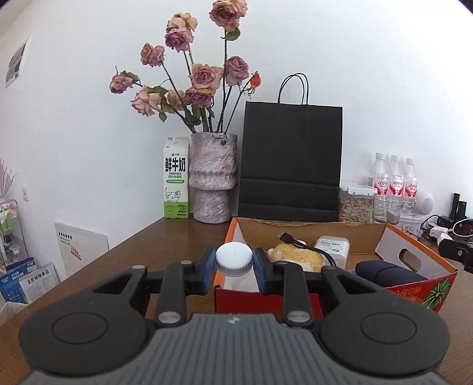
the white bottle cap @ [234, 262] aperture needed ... 2.2 cm
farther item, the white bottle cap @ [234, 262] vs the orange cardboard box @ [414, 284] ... the orange cardboard box
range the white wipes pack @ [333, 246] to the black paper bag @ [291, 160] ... 25.3 cm
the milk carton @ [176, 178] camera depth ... 60.5 cm
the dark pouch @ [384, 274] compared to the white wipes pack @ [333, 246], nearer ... the dark pouch
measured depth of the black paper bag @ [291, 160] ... 52.8 cm
